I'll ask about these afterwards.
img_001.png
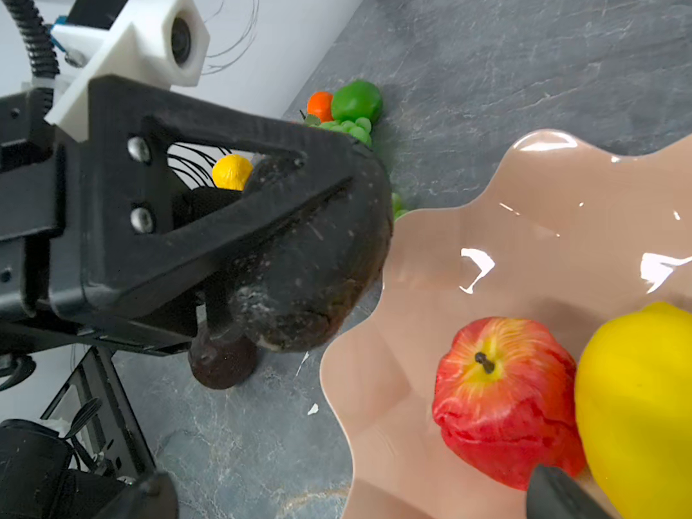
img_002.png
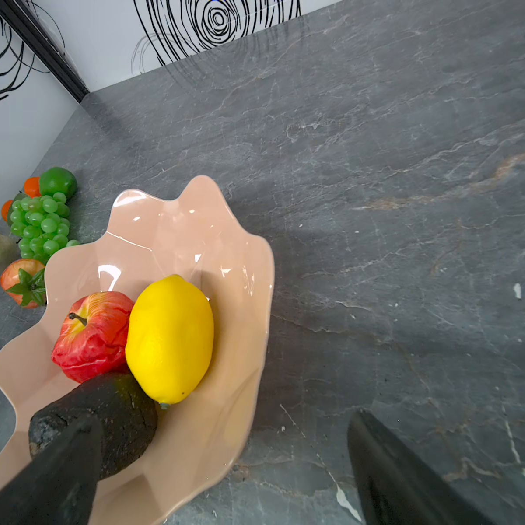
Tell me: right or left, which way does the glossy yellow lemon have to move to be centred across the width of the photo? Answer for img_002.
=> right
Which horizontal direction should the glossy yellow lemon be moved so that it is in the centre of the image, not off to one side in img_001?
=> left
